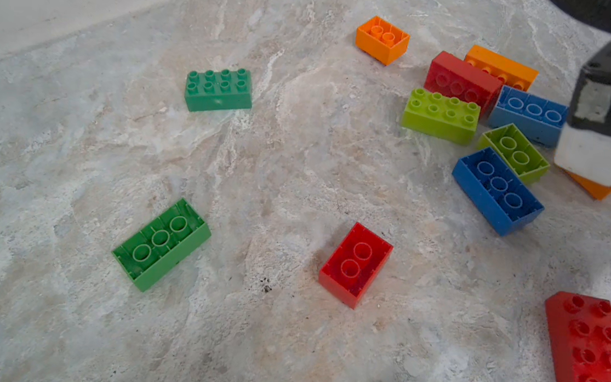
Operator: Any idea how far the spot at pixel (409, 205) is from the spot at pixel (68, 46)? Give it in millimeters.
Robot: approx 412 millimeters
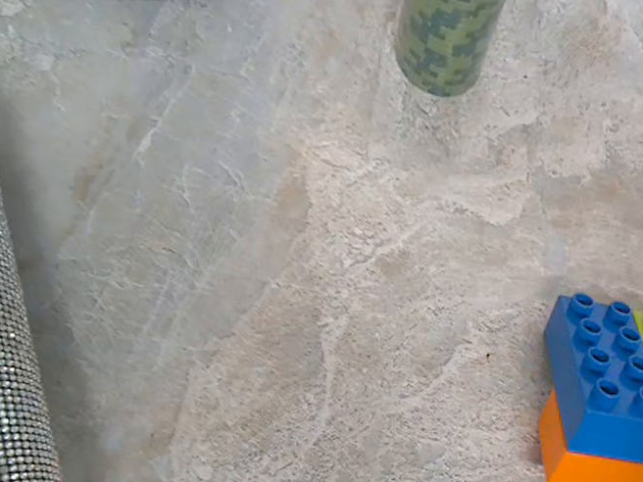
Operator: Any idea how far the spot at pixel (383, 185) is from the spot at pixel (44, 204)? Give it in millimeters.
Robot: approx 123 millimeters
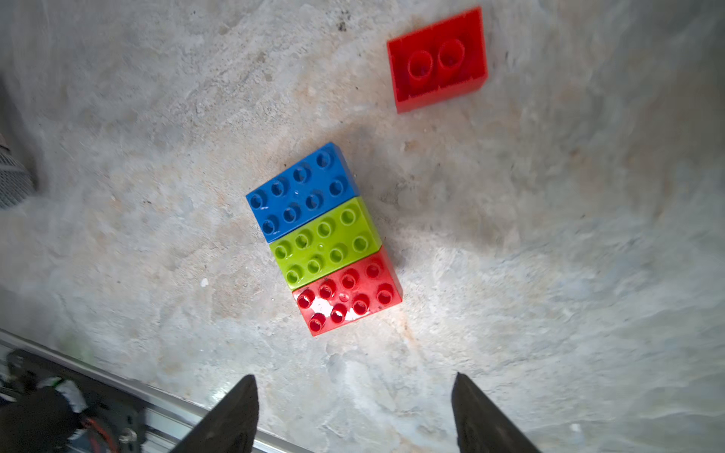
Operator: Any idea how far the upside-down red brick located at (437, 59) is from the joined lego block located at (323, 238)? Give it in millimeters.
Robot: approx 114 millimeters
